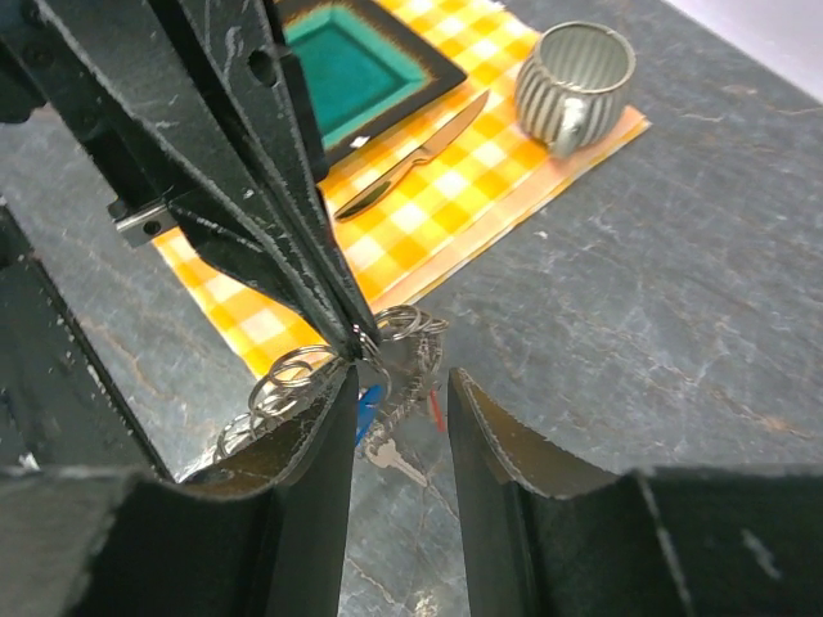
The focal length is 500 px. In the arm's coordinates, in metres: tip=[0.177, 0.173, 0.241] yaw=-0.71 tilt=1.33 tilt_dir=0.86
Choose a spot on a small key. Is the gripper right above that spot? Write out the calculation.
Small key: at (387, 456)
Going straight down, the gripper lands at: (401, 406)
Offset right in the image ≈ -0.008 m
Offset up in the image ≈ 0.018 m (measured parallel to the ground, though from here the point appears below the landing spot)
Image right, in the arm's axes = (cos(yaw), sin(yaw)) = (cos(-0.71), sin(-0.71)) = (0.758, -0.652)
Image up, in the arm's axes = (-sin(yaw), cos(yaw)) = (0.652, 0.758)
Move = offset right * image right + offset up * image up = -0.008 * (0.758, -0.652) + 0.018 * (0.652, 0.758) = (0.006, 0.019) m
New position = tip + move = (0.177, 0.173) + (0.006, 0.019) = (0.183, 0.192) m
Length of the move = sqrt(0.006^2 + 0.019^2) = 0.01992 m
Lined up (within 0.02 m)? 0.01992 < 0.02, so yes
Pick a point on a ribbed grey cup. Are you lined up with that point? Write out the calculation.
Ribbed grey cup: at (575, 73)
Going straight down, the gripper lands at: (401, 406)
Offset right in the image ≈ 0.162 m
Offset up in the image ≈ 0.356 m
Image right, in the arm's axes = (cos(yaw), sin(yaw)) = (cos(-0.71), sin(-0.71)) = (0.758, -0.652)
Image up, in the arm's axes = (-sin(yaw), cos(yaw)) = (0.652, 0.758)
Move = offset right * image right + offset up * image up = 0.162 * (0.758, -0.652) + 0.356 * (0.652, 0.758) = (0.355, 0.164) m
New position = tip + move = (0.177, 0.173) + (0.355, 0.164) = (0.532, 0.337) m
Length of the move = sqrt(0.355^2 + 0.164^2) = 0.391 m
Lined up (within 0.02 m)? 0.391 >= 0.02, so no
